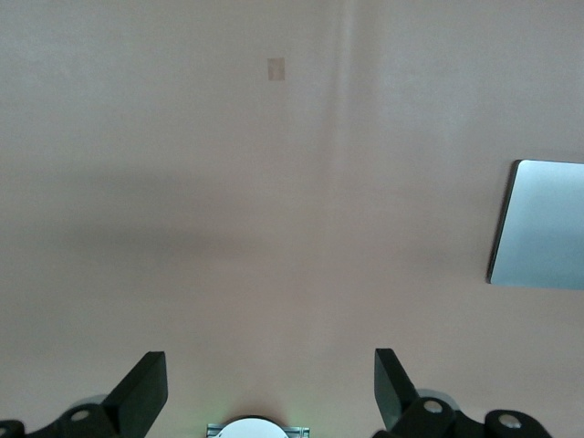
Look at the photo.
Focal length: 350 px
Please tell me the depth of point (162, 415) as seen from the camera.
about 0.660 meters
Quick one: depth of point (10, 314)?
about 0.589 meters
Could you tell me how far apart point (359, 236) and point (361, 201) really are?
about 0.059 meters
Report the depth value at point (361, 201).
about 0.550 meters
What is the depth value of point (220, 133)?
about 0.515 meters
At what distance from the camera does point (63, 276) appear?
about 0.573 meters
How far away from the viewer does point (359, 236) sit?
about 0.567 meters
